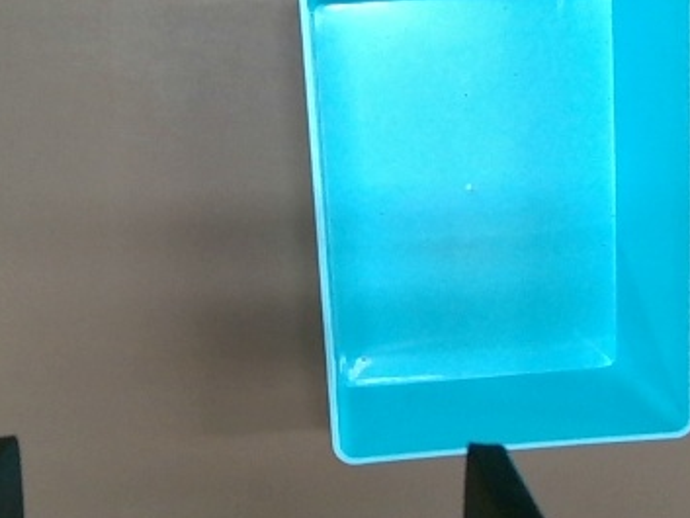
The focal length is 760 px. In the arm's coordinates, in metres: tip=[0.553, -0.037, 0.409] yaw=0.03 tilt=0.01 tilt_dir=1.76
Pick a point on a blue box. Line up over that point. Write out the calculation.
Blue box: pixel (505, 96)
Going straight down, the gripper lands at: (281, 206)
Offset right in the picture ≈ 0.168 m
Offset up in the picture ≈ 0.081 m
Picture right, in the arm's axes = (cos(yaw), sin(yaw)) = (cos(0.03), sin(0.03)) = (1.000, 0.030)
Picture up, in the arm's axes = (-sin(yaw), cos(yaw)) = (-0.030, 1.000)
Move = offset right * picture right + offset up * picture up = 0.168 * (1.000, 0.030) + 0.081 * (-0.030, 1.000) = (0.166, 0.086) m
New position = tip + move = (0.553, -0.037) + (0.166, 0.086) = (0.719, 0.049) m
Distance to move = sqrt(0.166^2 + 0.086^2) = 0.187 m
Lined up to begin with (within 0.02 m)? 0.187 >= 0.02, so no
